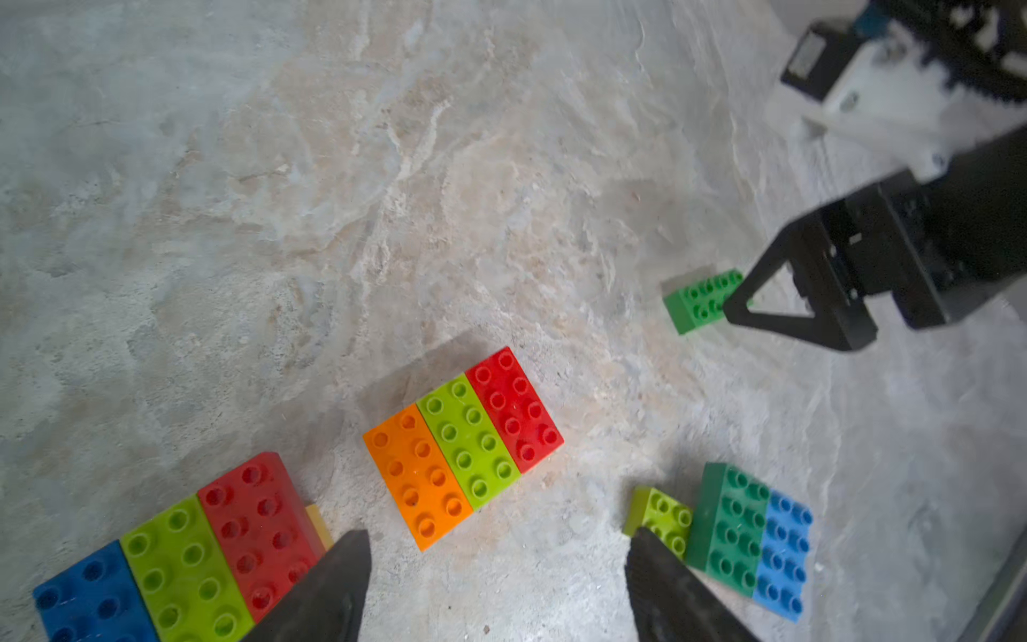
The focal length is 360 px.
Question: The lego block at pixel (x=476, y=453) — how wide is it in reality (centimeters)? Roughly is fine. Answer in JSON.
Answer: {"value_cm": 3}

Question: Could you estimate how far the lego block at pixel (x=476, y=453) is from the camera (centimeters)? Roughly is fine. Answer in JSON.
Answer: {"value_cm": 19}

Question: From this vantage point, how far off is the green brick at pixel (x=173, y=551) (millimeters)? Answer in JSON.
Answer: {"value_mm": 157}

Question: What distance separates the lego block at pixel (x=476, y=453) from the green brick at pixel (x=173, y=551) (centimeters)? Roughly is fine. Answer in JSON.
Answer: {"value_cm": 14}

